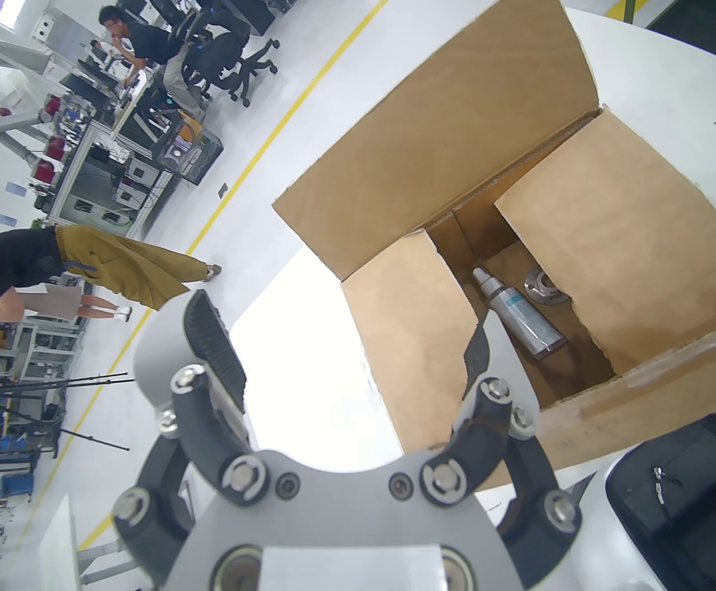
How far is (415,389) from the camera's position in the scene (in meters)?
0.258

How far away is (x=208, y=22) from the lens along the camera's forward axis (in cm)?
201.8

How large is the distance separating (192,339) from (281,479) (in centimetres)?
5.5

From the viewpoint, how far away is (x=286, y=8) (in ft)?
8.175

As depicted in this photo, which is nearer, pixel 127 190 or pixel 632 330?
pixel 632 330

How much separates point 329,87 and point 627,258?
216.5 centimetres

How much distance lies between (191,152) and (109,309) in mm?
1973

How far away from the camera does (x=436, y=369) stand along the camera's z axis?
0.818ft

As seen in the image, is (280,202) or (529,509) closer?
(529,509)

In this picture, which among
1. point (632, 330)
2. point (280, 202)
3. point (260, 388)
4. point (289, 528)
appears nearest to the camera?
point (289, 528)

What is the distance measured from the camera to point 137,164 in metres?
2.630

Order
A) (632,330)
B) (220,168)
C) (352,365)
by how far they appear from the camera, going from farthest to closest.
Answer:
(220,168) → (352,365) → (632,330)

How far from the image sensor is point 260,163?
2.038 metres

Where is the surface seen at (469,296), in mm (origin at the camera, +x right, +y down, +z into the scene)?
(180, -2, 394)

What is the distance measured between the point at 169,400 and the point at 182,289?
6.246 feet

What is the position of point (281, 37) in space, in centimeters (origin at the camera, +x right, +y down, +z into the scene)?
(-63.7, -249.8, 241.3)

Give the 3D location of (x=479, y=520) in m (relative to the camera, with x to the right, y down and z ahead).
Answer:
(0.028, 0.047, 0.054)

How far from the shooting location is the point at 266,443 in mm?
560

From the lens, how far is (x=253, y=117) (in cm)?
228.2

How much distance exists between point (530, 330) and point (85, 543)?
14.393 feet

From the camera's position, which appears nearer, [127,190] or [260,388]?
[260,388]

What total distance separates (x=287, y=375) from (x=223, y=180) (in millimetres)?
2314

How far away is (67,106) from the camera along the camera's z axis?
225.0 centimetres
